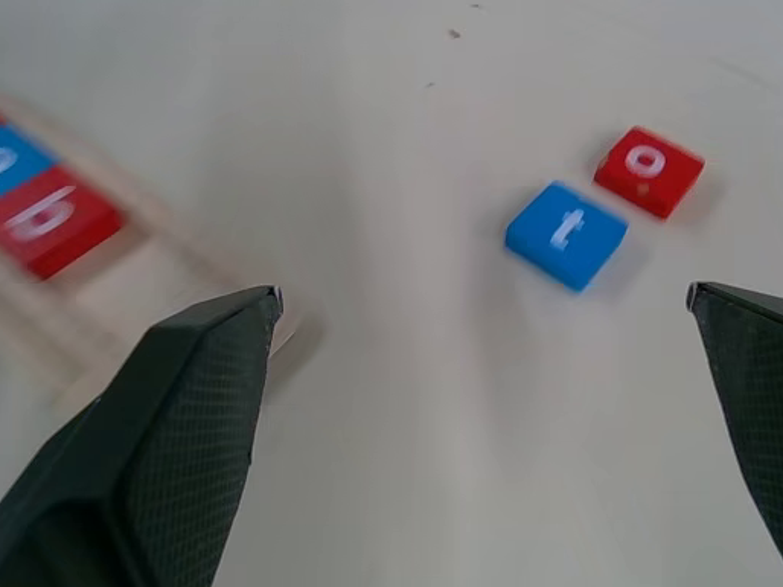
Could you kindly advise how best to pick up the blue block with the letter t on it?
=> Grip it gently by two opposite sides, taking care not to bump the red block beside it.
check: width of the loose blocks at [565, 235] < 2 cm? (yes/no)
=> No.
camera to the wooden tray at [133, 275] distance pls
(in cm) Just the number.
=> 20.7
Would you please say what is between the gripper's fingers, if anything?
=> Nothing, the gripper is empty
Estimate the distance from the camera to the loose blocks at [565, 235]. (in cm) Just the number.
=> 21.5
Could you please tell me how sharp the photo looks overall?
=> Somewhat soft and blurry
